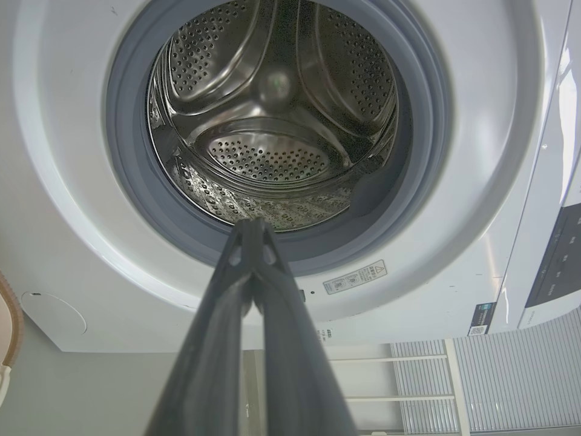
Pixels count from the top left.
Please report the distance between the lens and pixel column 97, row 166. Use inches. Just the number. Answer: 12.5
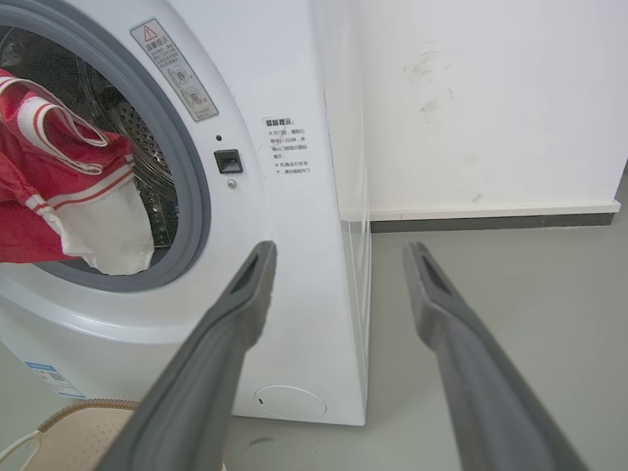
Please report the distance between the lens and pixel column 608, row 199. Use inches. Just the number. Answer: 31.4
